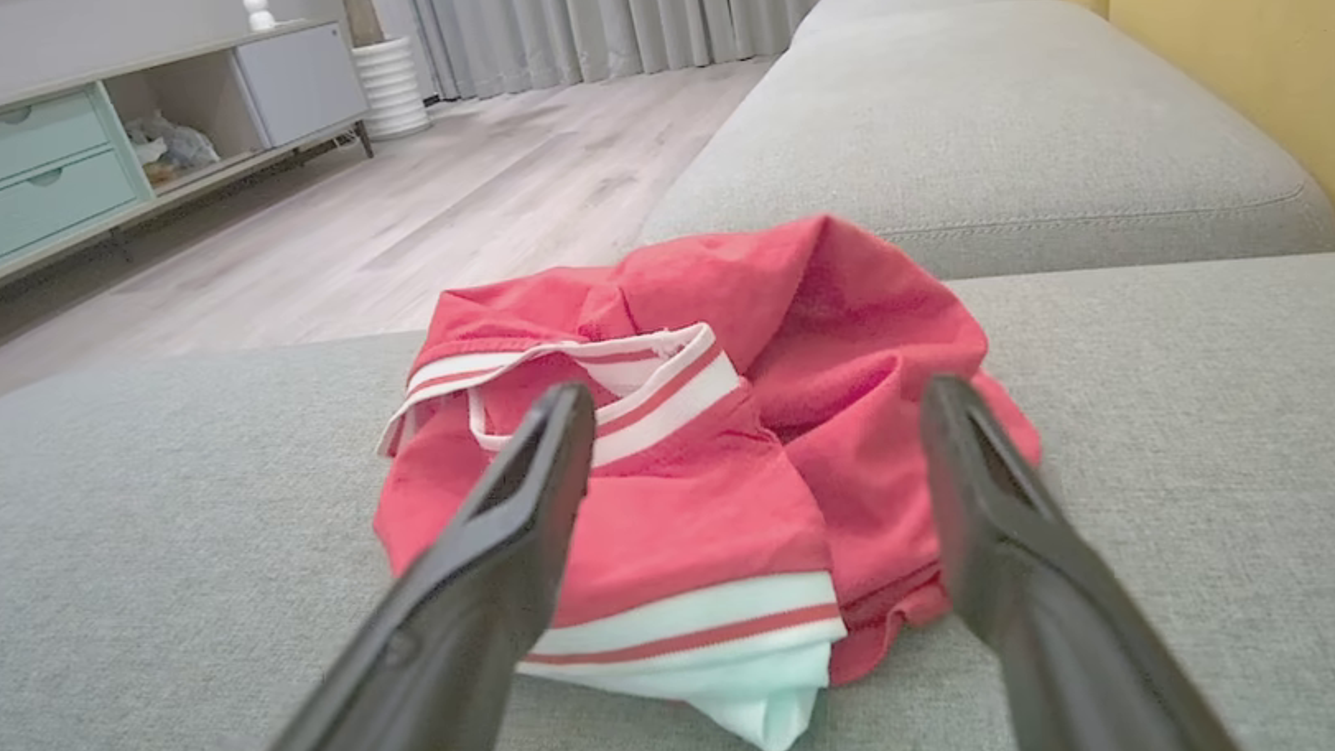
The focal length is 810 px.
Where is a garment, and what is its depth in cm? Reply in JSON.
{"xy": [697, 458], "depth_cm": 21.8}
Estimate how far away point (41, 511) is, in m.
0.358
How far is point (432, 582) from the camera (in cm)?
7.2
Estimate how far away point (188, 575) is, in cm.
29.3
